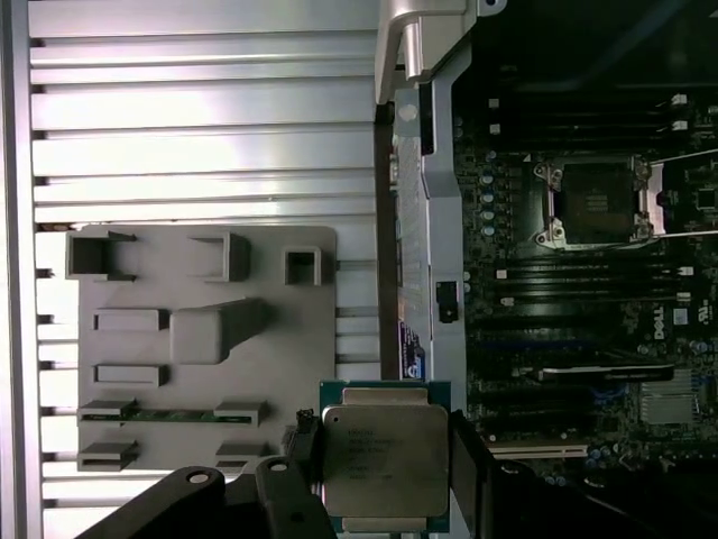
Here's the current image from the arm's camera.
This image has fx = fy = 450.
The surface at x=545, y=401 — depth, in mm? It's roughly 359 millimeters from the lens.
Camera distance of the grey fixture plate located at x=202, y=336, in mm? I'd estimate 236 millimeters.
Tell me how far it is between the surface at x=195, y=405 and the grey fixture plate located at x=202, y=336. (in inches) They're about 6.7 inches apart.
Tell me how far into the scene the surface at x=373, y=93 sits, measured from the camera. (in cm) The depth is 37.9 centimeters.
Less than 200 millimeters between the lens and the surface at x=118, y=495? no
